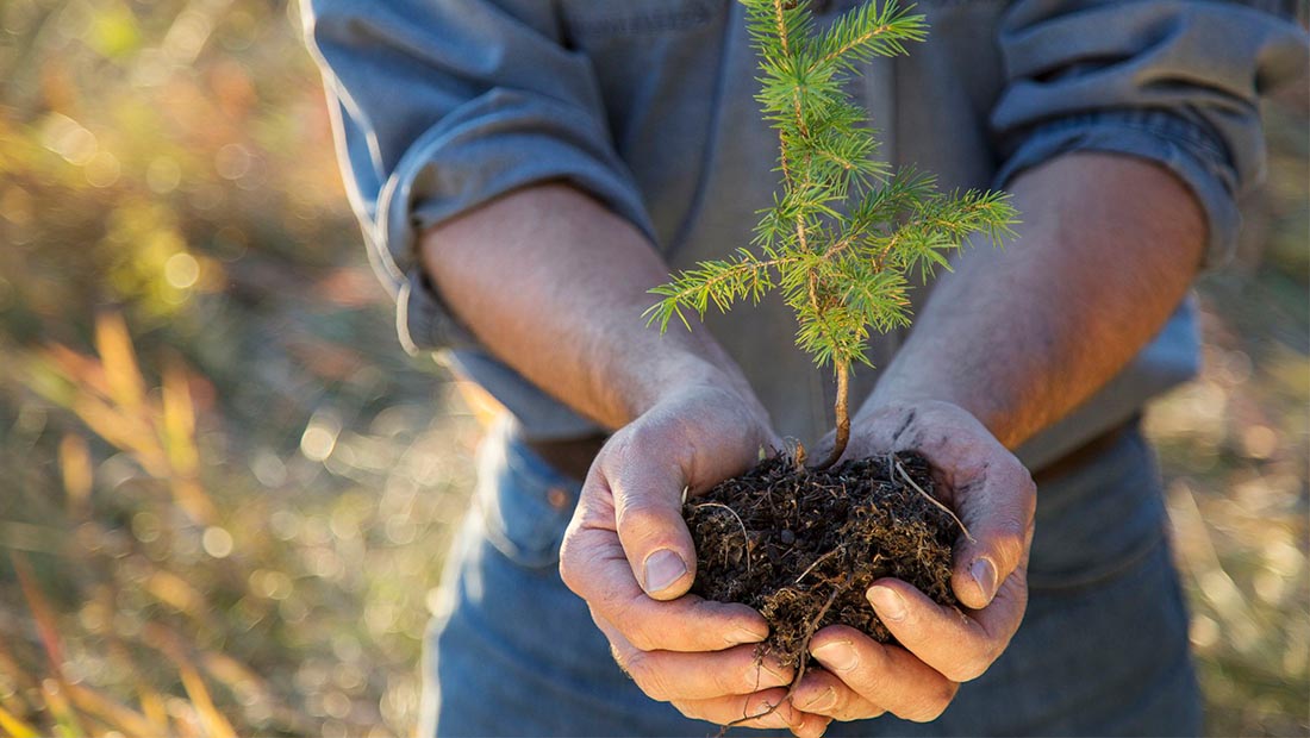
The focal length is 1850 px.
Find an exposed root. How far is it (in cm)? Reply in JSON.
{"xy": [931, 499], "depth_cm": 83.7}
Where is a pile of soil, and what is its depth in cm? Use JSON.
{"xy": [822, 544], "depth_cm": 83.7}
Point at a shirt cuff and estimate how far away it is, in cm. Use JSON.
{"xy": [479, 179], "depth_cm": 99.7}
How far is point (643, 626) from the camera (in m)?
0.81
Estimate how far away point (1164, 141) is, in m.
1.03
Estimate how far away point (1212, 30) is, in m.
1.02
